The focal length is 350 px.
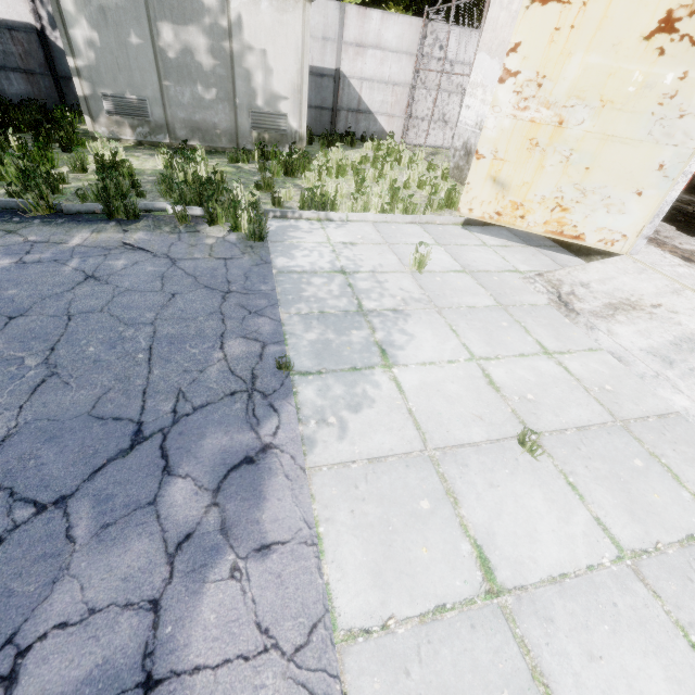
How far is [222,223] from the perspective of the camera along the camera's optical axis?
549 cm

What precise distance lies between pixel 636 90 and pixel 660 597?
5.89m

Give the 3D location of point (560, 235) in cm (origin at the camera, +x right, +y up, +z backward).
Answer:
(362, 191, -589)

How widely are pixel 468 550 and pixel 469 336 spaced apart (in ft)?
8.06

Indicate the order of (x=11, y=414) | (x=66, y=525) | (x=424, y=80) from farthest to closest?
(x=424, y=80)
(x=11, y=414)
(x=66, y=525)

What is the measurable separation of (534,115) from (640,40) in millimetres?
1273

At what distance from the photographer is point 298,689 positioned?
1.65 meters

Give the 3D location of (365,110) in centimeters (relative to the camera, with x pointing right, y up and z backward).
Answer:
(67, 892, -1307)

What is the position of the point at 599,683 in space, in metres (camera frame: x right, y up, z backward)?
(1.31, -1.74, -1.80)

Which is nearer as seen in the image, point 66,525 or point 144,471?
point 66,525

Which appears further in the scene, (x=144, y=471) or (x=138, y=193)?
(x=138, y=193)

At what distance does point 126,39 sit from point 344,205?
250 inches

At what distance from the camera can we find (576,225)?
18.8 ft

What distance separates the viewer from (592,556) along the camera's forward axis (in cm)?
230

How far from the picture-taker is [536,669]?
71.5 inches

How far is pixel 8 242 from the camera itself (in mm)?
4480

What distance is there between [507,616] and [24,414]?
354cm

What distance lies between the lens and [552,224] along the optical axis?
5852 millimetres

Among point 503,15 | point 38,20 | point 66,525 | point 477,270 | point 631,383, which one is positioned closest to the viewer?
point 66,525

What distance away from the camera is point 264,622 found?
1.83 metres

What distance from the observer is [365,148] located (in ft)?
40.0

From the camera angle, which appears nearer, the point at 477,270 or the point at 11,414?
the point at 11,414

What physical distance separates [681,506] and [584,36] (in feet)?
18.5
